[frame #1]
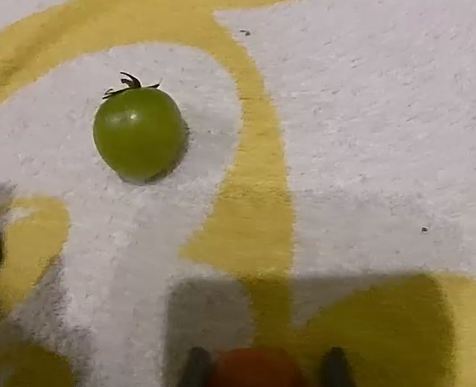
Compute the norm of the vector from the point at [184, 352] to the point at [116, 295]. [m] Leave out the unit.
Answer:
0.034
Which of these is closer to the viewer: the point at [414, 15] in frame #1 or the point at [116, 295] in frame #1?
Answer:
point at [116, 295] in frame #1
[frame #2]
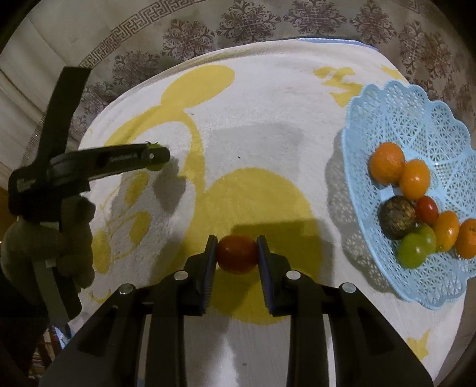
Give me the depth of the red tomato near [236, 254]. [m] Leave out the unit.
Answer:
0.108
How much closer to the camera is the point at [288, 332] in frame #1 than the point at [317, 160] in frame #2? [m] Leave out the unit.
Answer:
0.047
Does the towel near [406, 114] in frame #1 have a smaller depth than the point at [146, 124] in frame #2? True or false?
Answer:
true
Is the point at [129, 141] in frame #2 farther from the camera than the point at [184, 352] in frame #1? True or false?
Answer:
true
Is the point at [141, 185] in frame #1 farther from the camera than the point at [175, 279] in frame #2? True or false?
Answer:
true
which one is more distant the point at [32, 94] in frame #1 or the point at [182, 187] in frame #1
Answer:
point at [32, 94] in frame #1
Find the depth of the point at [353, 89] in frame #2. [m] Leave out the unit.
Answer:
0.178
